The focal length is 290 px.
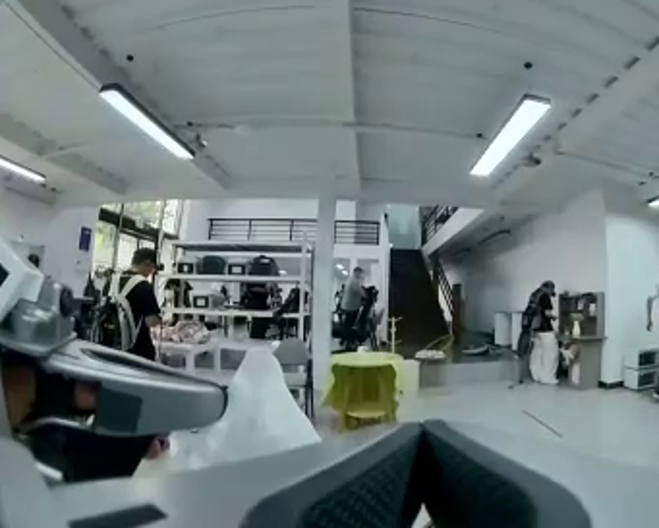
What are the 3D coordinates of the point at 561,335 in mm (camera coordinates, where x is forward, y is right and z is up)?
(3133, 3163, -1013)

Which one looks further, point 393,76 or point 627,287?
point 627,287

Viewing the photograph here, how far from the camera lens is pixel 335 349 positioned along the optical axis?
4.276 m

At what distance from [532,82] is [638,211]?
3048mm

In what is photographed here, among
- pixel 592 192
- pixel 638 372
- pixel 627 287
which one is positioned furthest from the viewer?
pixel 592 192

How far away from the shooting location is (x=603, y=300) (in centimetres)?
266.8

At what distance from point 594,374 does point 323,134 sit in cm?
444.4

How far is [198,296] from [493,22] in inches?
156.73

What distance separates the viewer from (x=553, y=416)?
6.890ft

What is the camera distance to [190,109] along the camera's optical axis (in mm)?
2732

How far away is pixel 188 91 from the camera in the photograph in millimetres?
2471

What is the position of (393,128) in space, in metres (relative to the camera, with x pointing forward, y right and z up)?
(2.457, 0.517, 1.218)

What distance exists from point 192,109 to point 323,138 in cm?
133.5

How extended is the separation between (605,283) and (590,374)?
4.127 ft

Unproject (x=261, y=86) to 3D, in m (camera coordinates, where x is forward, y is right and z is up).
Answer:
(2.366, -0.635, 1.481)

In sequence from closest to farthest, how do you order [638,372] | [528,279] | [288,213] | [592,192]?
1. [638,372]
2. [592,192]
3. [528,279]
4. [288,213]

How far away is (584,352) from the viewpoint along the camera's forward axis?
105.21 inches

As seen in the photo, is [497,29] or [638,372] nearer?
[497,29]

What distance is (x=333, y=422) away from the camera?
104.49 inches

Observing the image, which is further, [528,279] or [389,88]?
[528,279]

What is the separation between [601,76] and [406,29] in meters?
1.530

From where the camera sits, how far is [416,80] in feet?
6.713

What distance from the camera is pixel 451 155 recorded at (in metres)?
3.102
